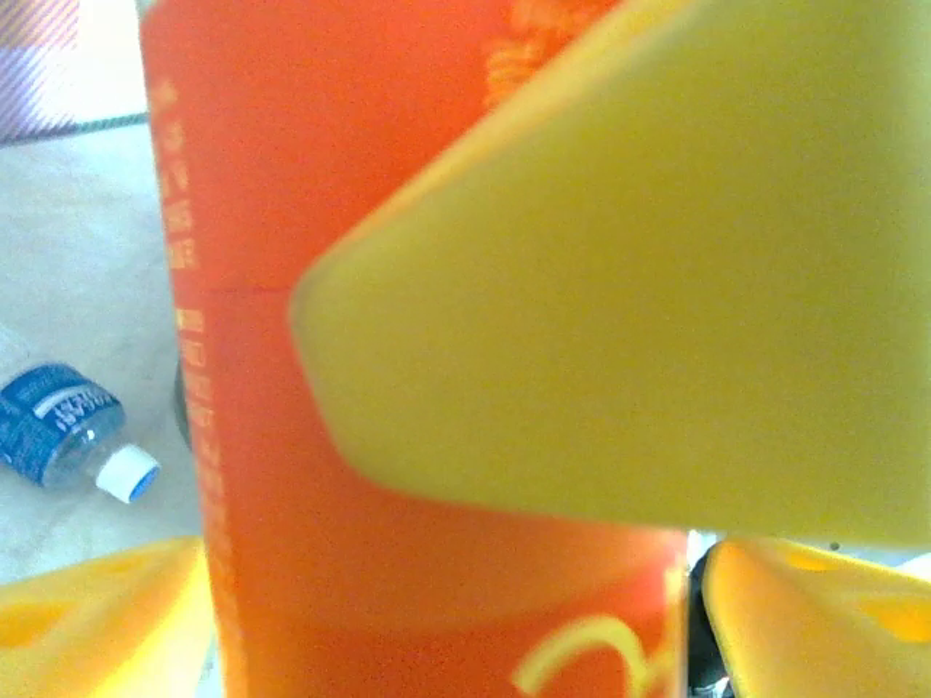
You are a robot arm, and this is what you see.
Relative to the small blue-labelled bottle at pixel (66, 425), which way is the orange-labelled bottle at pixel (320, 175) in the photo: right or left? right
relative to the camera, is the orange-labelled bottle at pixel (320, 175) farther or closer than the small blue-labelled bottle at pixel (66, 425)? closer
Image-space vertical direction needed to move the small blue-labelled bottle at pixel (66, 425) onto the orange-labelled bottle at pixel (320, 175): up or down? up
